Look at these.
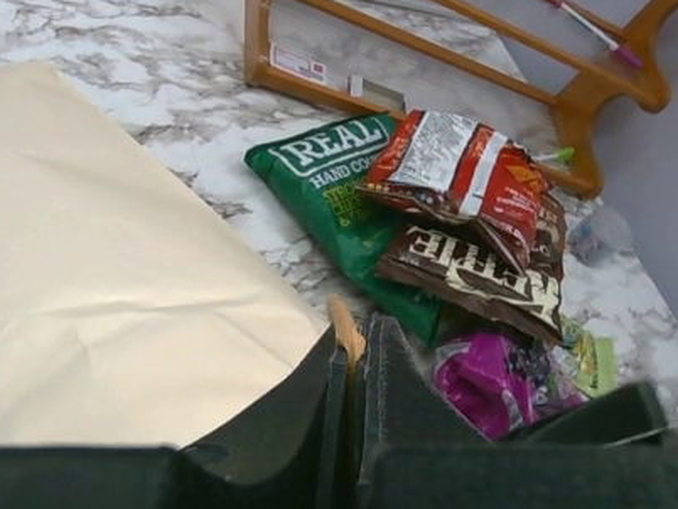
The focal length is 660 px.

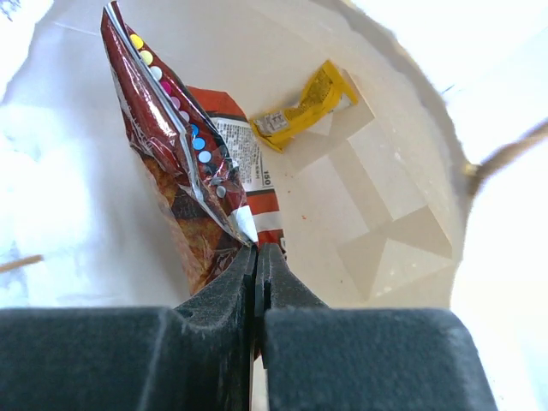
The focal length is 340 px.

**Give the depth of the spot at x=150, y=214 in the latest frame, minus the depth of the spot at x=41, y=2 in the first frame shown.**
-0.308 metres

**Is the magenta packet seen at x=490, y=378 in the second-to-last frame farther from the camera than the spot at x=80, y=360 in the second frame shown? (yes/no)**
yes

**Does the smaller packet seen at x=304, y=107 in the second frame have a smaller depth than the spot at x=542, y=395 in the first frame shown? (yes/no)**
yes

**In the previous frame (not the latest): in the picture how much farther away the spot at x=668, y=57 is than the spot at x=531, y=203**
0.239 metres

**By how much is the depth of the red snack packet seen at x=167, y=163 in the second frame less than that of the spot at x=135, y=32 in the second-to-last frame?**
0.517 metres

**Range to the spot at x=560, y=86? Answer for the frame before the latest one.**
0.955 metres

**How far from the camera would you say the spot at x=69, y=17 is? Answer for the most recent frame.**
0.345 metres

